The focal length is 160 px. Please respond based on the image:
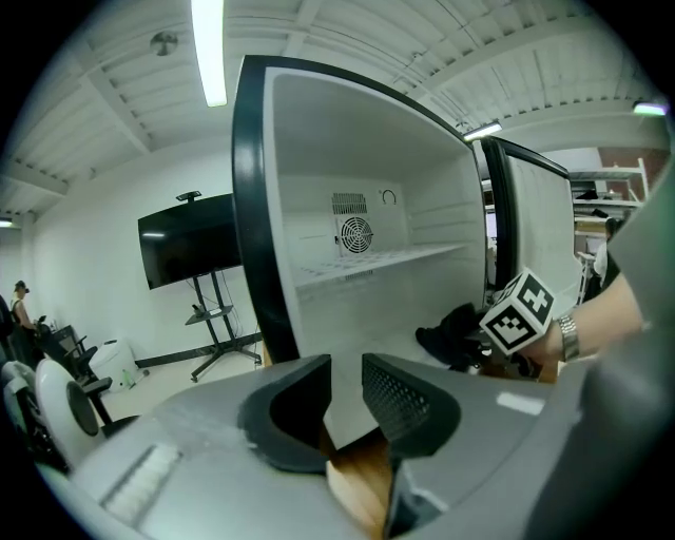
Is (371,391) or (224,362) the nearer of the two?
(371,391)

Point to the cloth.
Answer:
(448, 332)

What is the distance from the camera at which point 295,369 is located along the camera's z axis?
8.2 centimetres

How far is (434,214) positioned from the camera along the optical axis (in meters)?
0.34

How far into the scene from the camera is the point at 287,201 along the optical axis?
28.4 centimetres

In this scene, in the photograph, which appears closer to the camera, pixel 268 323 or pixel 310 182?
pixel 268 323

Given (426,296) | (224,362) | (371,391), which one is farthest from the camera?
(224,362)

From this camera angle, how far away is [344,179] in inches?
13.03

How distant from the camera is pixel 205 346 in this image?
5.215ft

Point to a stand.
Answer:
(218,317)

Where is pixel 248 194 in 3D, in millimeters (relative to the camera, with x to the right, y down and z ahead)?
(-59, -50, 85)

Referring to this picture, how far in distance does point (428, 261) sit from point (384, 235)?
136 millimetres

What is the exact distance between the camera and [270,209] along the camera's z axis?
0.302 feet

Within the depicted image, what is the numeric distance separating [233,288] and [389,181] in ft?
6.50

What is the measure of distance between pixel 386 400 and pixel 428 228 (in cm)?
39.4

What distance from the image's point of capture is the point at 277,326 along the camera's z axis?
102 mm

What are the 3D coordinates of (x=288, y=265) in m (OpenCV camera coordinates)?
(-0.037, -0.006, 0.102)

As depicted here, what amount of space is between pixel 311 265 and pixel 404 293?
286 mm

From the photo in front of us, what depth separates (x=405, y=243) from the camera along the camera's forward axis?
429mm
